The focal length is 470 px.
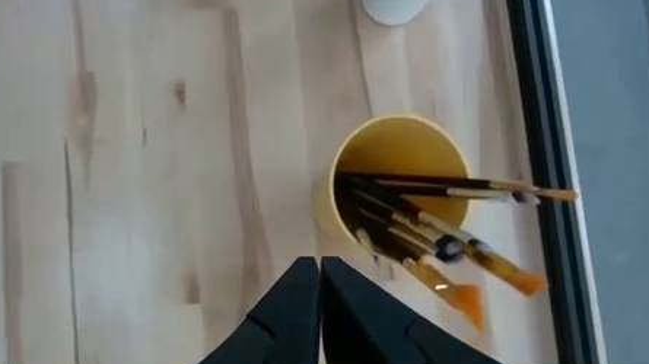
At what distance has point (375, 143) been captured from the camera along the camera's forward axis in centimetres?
29.7

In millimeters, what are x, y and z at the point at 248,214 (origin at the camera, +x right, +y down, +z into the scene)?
(-56, 24, 346)

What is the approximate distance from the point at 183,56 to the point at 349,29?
0.133 m

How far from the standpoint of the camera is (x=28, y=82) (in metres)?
0.325

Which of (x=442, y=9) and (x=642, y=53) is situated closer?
(x=442, y=9)

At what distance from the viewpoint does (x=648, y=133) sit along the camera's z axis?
1487 mm

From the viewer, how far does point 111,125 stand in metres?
0.334

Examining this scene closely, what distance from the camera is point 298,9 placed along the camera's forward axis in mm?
379

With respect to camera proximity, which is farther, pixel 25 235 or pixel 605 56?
pixel 605 56

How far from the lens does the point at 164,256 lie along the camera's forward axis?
0.328 meters

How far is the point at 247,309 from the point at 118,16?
237 mm

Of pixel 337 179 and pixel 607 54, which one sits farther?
pixel 607 54

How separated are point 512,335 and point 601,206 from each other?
121.6cm

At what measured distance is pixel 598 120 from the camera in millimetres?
1453

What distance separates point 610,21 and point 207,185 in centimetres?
158.1

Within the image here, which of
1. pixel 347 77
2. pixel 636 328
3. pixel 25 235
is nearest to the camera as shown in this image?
pixel 25 235

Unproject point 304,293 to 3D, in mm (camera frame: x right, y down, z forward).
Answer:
(-4, 20, 84)

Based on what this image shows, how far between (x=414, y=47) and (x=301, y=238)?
0.595ft

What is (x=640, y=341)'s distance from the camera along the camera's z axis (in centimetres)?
137.5

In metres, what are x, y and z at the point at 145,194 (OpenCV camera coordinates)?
(-0.129, 0.009, 0.332)

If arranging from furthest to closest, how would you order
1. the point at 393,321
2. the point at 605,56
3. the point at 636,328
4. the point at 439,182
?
the point at 605,56 → the point at 636,328 → the point at 439,182 → the point at 393,321

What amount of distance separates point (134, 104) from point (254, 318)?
1.005 feet

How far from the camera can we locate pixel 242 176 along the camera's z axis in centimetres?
35.0
